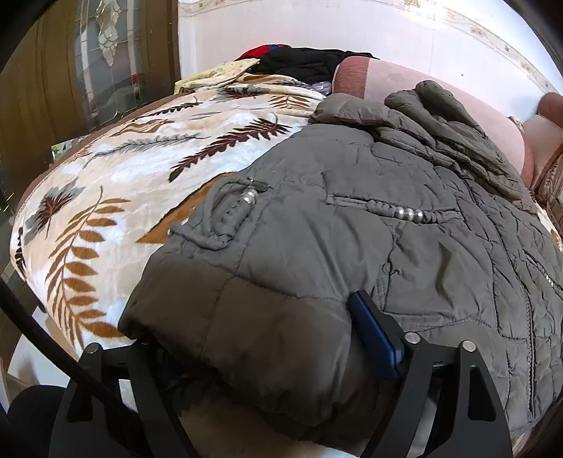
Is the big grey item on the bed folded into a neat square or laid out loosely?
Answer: It is laid out loosely across the bed.
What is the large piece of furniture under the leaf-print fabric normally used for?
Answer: It is a bed, normally used for sleeping or resting.
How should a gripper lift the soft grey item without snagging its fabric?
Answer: Pinch a fold gently and lift slowly.
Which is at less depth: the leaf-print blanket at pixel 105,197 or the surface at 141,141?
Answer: The leaf-print blanket at pixel 105,197.
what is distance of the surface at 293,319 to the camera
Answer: About 84 mm.
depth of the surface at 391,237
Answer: About 132 mm.
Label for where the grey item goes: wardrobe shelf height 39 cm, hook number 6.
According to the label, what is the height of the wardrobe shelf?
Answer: 39 cm
